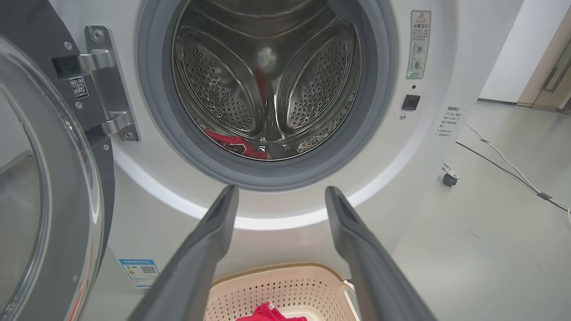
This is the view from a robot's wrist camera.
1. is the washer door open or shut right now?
Open
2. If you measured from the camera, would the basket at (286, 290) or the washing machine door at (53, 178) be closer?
The washing machine door is nearer.
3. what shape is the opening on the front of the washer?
The opening is round.
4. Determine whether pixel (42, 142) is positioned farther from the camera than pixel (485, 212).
no
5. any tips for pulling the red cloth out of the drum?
Pinch a loose fold and pull it out slowly so it doesn't snag on the rubber seal.
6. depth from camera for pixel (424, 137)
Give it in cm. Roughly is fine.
Approximately 31cm.
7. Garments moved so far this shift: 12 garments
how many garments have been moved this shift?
12 garments
